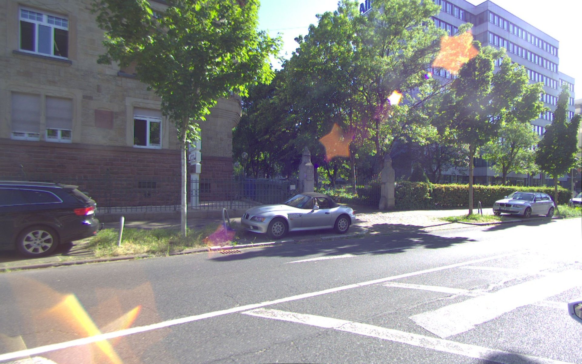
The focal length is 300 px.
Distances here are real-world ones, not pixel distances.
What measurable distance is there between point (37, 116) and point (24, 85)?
127cm

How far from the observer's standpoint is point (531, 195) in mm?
17302

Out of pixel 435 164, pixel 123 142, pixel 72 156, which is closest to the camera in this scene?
pixel 72 156

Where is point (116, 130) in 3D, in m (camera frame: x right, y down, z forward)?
(-8.41, -2.46, 14.22)

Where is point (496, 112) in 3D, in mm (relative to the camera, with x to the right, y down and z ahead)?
(11042, -3708, 16199)

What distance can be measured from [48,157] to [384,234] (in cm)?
1416

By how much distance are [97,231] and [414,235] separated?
30.7ft

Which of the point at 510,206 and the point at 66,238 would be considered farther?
the point at 510,206

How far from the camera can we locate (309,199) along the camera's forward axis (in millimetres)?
10793

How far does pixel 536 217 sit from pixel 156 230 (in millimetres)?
19634

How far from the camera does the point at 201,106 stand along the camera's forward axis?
26.8 feet

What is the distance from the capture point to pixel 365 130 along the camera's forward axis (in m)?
28.2

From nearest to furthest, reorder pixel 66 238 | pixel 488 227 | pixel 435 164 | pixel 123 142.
pixel 66 238, pixel 488 227, pixel 123 142, pixel 435 164

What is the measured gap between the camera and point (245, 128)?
41526 mm

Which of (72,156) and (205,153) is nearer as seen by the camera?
(72,156)

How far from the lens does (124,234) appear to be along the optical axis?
7.47 m

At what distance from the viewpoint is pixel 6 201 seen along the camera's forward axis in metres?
6.03

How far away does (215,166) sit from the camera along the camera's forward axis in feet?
61.0

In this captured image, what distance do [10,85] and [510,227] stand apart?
2125 cm

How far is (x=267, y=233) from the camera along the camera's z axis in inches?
351

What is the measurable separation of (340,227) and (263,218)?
2857 mm

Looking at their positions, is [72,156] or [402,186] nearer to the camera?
[72,156]

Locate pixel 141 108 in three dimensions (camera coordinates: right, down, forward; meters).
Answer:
(-7.58, -3.65, 14.91)
